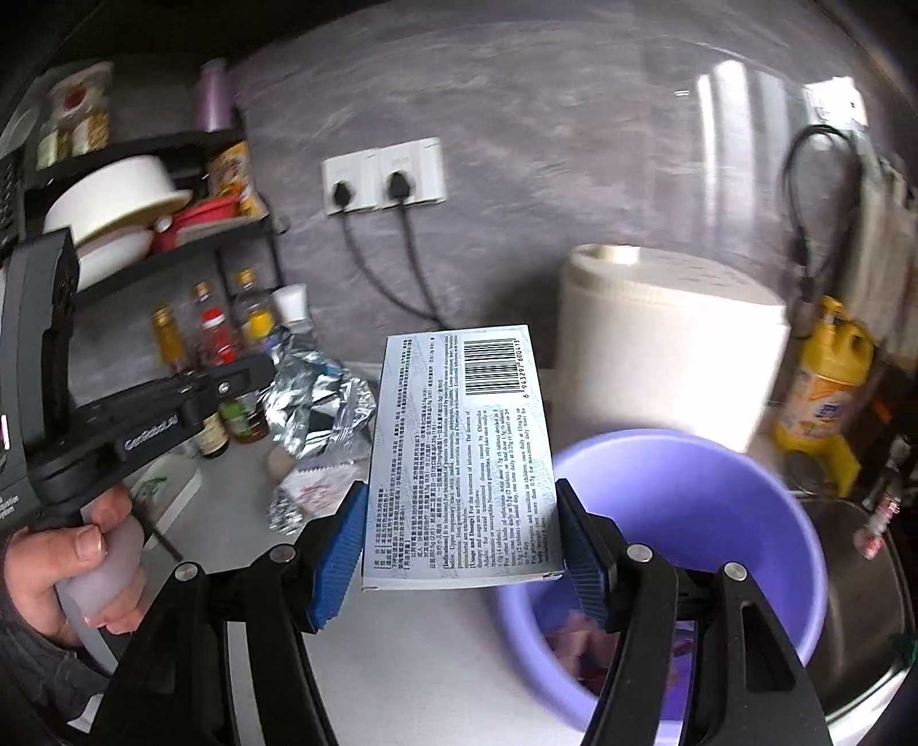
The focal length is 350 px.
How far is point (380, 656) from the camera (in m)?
0.235
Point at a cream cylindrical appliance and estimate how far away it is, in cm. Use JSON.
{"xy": [672, 339], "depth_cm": 20.1}
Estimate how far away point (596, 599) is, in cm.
6.8
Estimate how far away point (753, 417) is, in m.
0.216
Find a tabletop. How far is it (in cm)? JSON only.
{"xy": [402, 643], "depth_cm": 24.6}
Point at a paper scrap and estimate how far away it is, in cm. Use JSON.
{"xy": [313, 488], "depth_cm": 36.3}
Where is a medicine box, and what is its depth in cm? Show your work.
Pixel: (459, 459)
Endpoints: (370, 467), (550, 451)
Size in pixels = sqrt((550 - 370)^2 + (467 - 451)^2) = 181 px
True size: about 6.1 cm
Depth = focal length * true size / size in pixels = 350 * 6.1 / 181 = 11.8 cm
